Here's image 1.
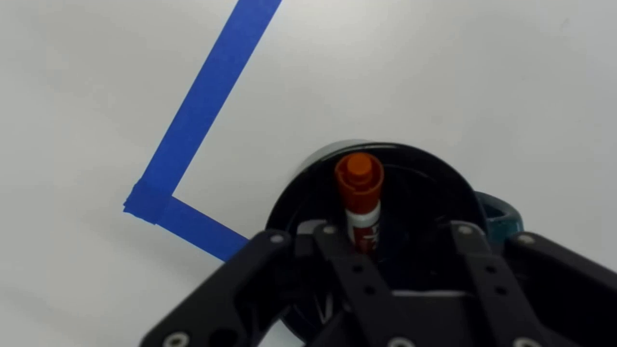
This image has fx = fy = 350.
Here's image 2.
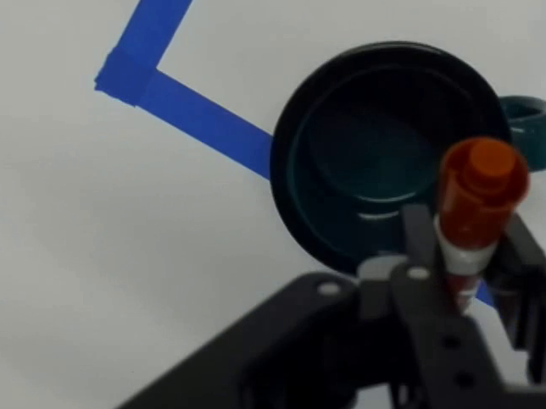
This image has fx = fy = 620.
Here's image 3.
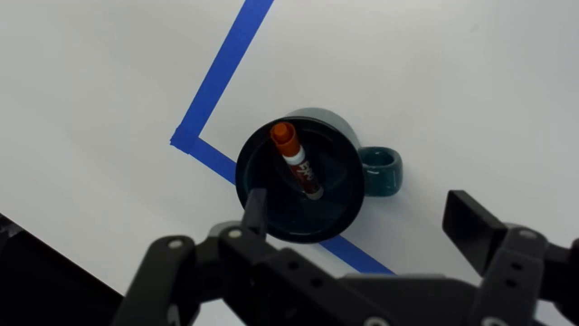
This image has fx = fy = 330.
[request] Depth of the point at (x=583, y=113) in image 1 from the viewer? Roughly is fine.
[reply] approximately 237 millimetres
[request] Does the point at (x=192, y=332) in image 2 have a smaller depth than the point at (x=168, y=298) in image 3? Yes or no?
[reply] no
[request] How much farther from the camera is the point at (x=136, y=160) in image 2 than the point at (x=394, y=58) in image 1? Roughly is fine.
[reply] 138 millimetres
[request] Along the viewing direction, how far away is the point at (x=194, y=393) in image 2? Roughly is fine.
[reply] approximately 95 millimetres
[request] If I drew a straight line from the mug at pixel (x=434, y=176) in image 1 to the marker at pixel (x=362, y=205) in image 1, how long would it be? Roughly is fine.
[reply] approximately 37 millimetres
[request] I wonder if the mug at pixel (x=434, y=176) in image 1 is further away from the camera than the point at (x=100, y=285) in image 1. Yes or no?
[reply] no
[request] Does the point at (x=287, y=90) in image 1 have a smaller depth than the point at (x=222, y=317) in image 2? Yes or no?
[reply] yes
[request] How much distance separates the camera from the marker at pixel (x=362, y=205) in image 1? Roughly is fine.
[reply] approximately 144 millimetres
